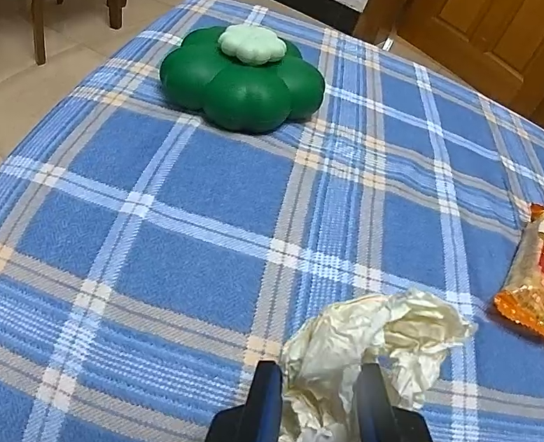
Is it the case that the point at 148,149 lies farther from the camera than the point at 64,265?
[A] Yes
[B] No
[A]
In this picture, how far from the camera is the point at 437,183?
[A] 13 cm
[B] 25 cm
[B]
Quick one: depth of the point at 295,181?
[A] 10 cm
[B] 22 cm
[B]
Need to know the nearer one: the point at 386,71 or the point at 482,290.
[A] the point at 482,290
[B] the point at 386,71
[A]
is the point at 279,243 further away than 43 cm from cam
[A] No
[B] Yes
[A]
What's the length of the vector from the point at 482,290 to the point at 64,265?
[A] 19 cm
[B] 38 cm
[A]
